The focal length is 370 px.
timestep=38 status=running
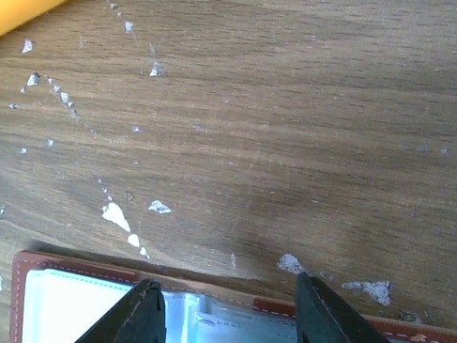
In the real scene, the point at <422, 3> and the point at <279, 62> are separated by 4.2cm, point to point.
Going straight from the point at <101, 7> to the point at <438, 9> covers 11.6cm.
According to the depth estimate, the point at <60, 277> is 13.2cm from the camera.
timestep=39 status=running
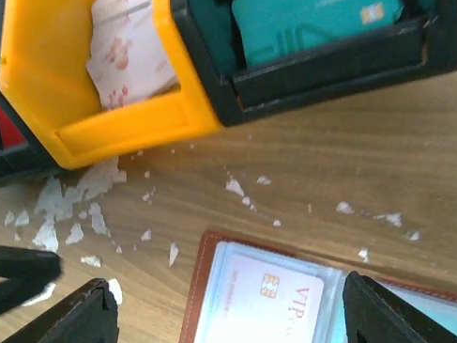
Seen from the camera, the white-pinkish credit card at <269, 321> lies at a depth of 19.3cm.
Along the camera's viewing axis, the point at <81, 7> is 28.3cm out.
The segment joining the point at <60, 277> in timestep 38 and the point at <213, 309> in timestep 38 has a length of 6.0cm.
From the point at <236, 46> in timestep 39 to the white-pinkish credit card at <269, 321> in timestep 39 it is 16.3cm.
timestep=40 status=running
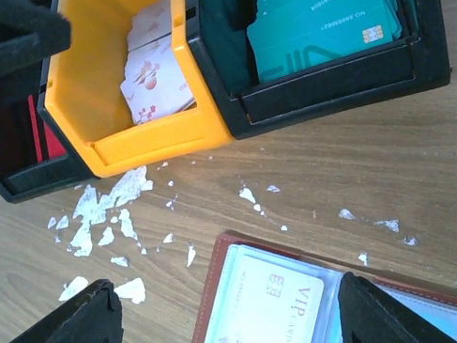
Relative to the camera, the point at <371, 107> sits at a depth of 22.0cm.
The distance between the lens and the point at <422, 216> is 19.1cm.
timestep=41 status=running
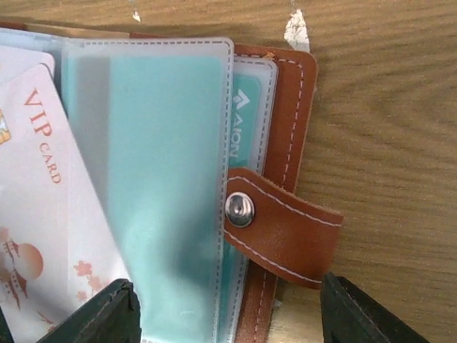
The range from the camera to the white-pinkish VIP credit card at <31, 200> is 11.9cm.
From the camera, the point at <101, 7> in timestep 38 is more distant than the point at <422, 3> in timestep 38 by 4.0cm.
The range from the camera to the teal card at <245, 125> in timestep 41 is 9.6cm.
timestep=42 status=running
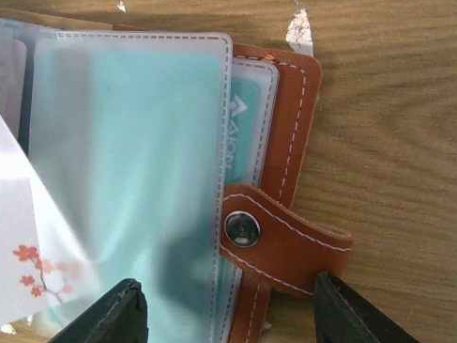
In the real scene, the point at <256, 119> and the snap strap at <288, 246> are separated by 3.2cm, point to point.
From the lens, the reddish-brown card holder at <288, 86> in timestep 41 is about 9.9cm away.
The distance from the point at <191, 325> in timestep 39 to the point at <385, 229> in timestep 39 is 12.2cm.
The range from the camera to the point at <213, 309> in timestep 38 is 11.2cm.
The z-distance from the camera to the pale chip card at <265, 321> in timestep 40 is 20.9cm.
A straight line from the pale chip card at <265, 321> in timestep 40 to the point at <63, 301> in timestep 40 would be 19.5cm long.
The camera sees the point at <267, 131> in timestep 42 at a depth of 9.2cm.
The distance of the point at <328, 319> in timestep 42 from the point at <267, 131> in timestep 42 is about 4.7cm.
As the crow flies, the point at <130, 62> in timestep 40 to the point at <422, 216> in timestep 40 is 25.3cm.
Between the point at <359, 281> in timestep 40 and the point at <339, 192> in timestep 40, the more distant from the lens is the point at <339, 192> in timestep 40.
